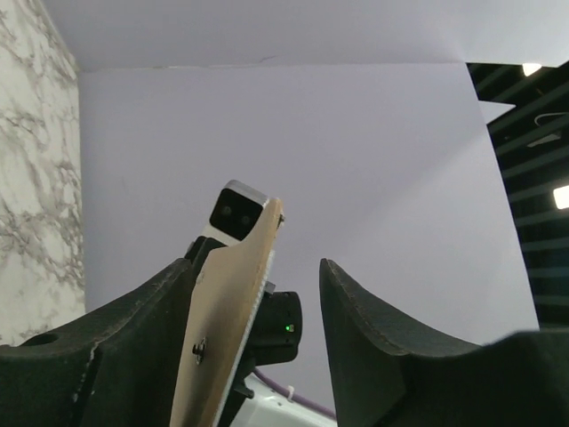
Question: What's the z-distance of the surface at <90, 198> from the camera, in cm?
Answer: approximately 76.9 cm

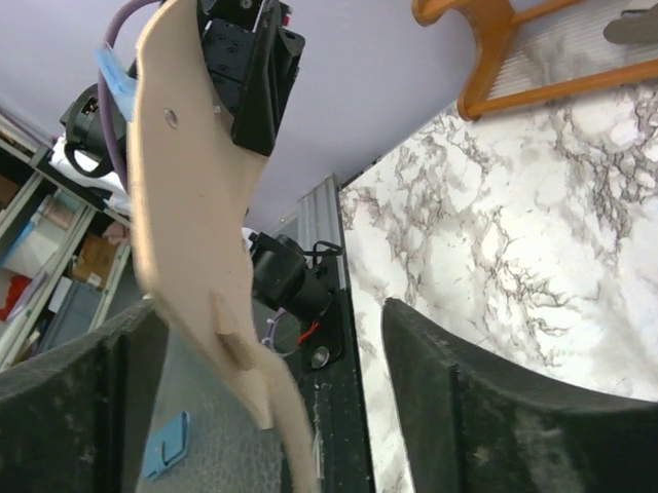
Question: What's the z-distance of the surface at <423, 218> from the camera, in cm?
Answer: approximately 60.1 cm

